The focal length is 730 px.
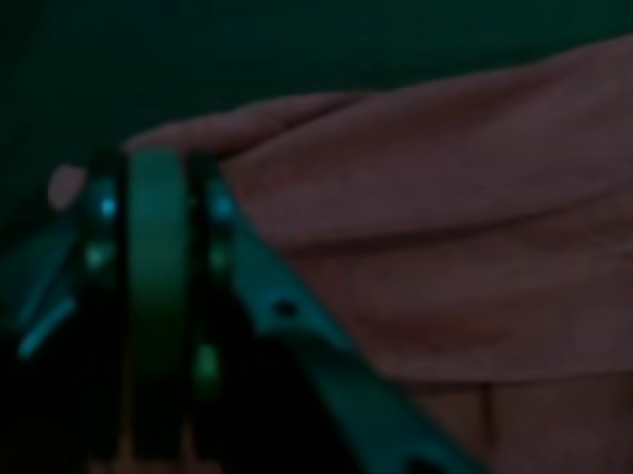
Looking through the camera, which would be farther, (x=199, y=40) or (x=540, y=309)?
(x=540, y=309)

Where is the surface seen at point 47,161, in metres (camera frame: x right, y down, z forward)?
(-0.101, -0.029, 0.260)

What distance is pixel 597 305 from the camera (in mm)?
368

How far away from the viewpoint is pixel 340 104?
0.317 m

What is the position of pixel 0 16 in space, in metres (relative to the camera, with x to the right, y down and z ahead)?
(-0.120, -0.085, 0.259)

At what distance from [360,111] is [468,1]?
0.076 metres

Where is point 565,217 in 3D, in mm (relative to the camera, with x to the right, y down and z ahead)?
(111, -9, 369)

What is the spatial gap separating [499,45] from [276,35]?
0.356ft

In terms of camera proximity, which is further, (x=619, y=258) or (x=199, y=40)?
(x=619, y=258)

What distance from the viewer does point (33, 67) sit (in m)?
0.262

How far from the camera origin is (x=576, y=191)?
37.4cm

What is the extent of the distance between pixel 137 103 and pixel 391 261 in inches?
5.02

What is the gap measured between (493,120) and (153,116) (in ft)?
0.523

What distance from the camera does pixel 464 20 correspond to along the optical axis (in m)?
0.347

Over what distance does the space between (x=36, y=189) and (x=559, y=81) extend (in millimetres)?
249

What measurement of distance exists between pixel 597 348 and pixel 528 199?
74 millimetres

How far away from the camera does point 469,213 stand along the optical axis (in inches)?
13.60

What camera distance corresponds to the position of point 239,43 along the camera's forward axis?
0.980 feet

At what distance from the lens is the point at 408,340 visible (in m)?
0.326

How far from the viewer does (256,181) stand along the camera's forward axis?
11.67 inches
